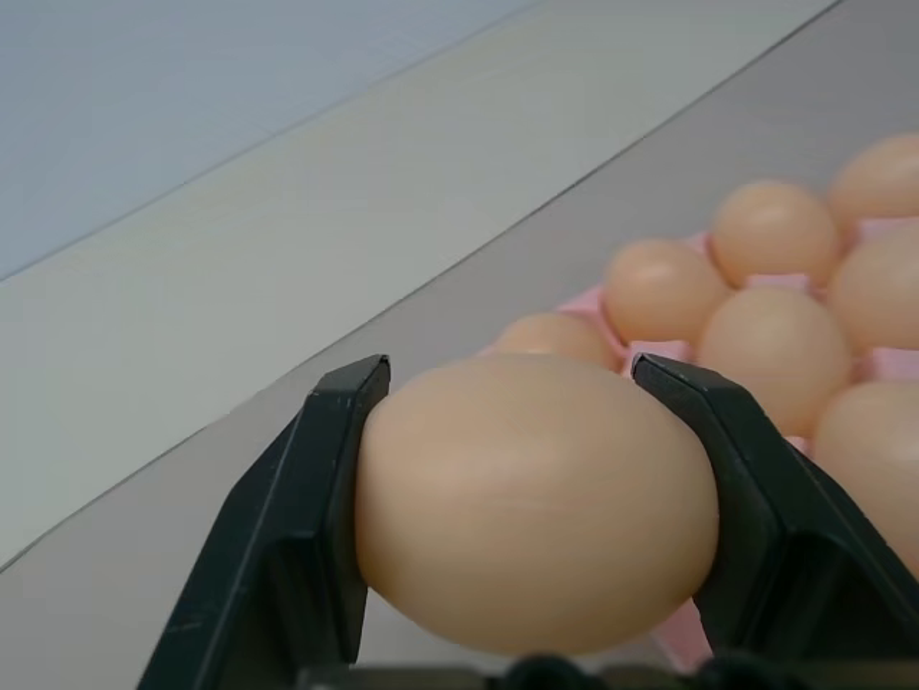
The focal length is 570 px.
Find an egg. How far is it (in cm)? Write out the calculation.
Pixel: (537, 502)
Edges: (356, 503), (715, 503)
Size in pixels = 715 - 356 = 359 px
True size ≈ 4.4 cm
Distance = focal length × true size / size in pixels = 570 × 4.4 / 359 = 7.0 cm
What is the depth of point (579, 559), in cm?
6.3
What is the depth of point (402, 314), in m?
0.279
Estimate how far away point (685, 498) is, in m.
0.067
